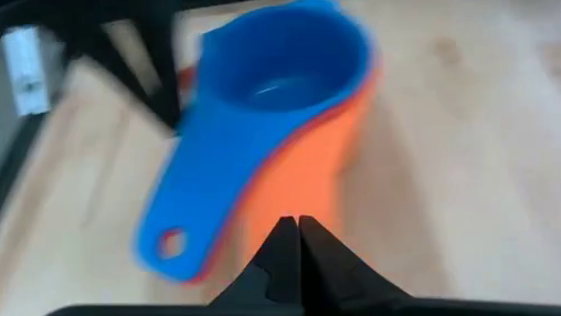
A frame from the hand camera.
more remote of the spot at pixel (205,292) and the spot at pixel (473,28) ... the spot at pixel (473,28)
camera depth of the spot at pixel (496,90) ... 21.0 cm
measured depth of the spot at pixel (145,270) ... 16.4 cm
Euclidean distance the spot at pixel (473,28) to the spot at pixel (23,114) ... 31.5 cm
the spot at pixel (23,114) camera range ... 24.5 cm
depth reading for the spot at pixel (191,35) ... 28.0 cm
